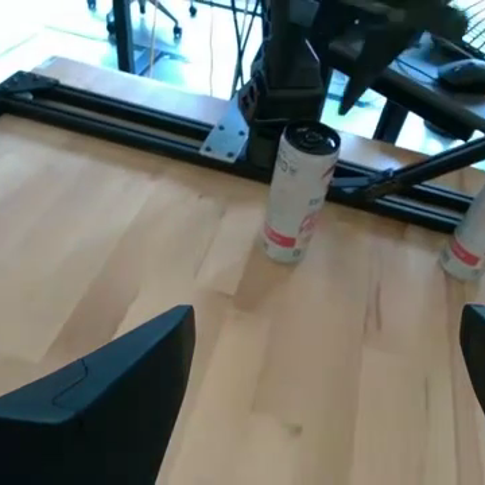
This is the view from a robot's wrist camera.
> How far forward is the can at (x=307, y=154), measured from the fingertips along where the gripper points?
302 millimeters
